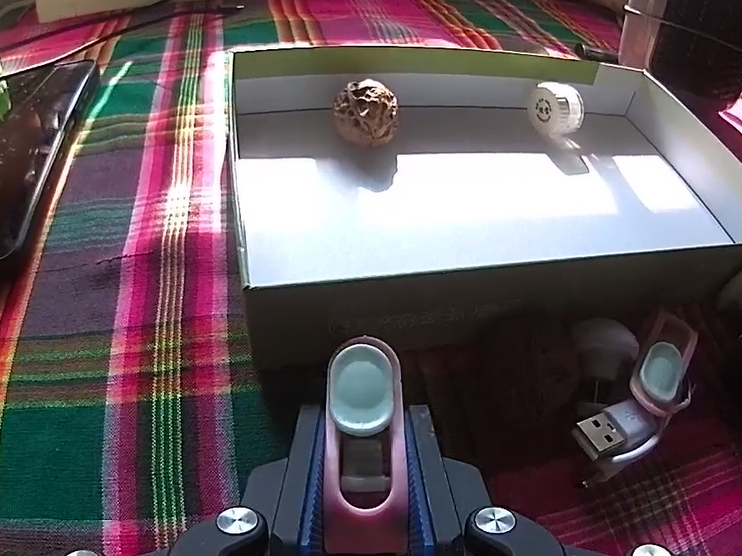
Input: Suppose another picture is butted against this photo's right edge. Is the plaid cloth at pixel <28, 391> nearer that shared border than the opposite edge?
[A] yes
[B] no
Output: B
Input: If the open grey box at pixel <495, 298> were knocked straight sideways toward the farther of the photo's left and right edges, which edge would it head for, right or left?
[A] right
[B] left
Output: B
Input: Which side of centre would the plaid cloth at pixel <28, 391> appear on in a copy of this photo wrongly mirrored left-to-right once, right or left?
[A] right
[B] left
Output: A
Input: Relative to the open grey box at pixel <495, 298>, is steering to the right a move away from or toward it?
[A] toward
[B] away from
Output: A
